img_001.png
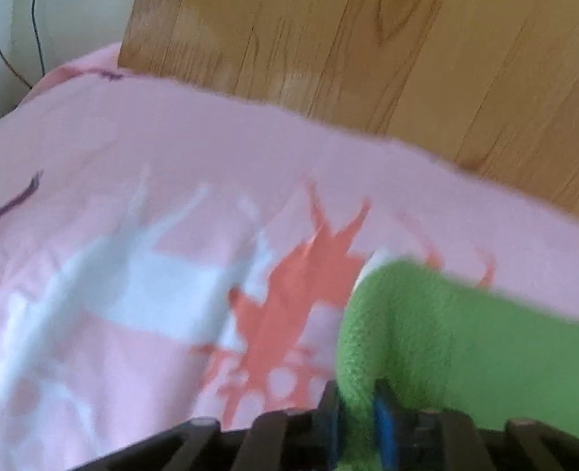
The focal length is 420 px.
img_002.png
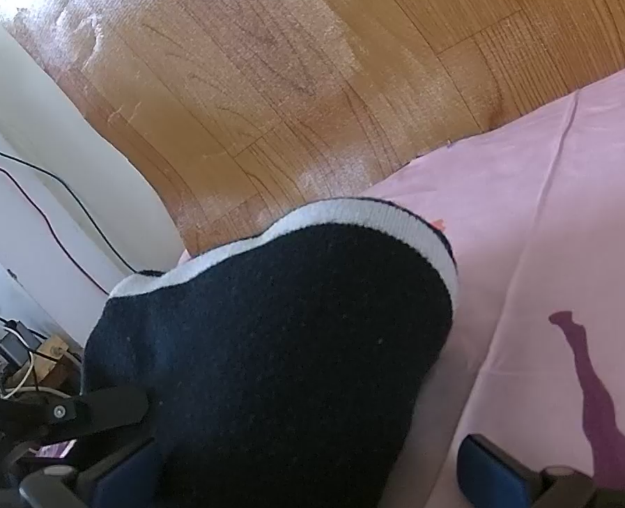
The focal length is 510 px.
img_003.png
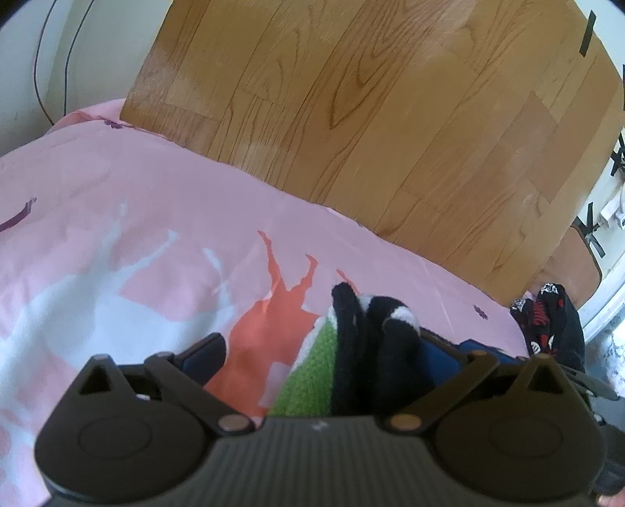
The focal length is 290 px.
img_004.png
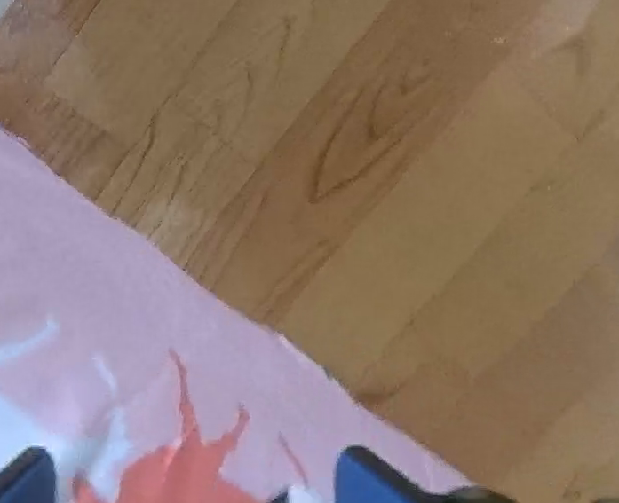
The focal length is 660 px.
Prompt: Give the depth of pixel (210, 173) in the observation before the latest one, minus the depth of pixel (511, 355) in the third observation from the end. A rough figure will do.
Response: 119 mm

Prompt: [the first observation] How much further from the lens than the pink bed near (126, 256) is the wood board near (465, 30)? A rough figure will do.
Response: about 132 mm

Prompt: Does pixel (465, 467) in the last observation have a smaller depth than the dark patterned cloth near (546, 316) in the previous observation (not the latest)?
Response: no

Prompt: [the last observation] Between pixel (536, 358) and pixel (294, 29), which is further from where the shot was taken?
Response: pixel (536, 358)

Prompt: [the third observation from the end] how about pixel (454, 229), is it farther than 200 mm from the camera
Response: yes

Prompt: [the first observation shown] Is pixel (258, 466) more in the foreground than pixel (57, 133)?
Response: yes

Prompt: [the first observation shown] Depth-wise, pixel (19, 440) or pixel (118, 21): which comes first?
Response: pixel (19, 440)

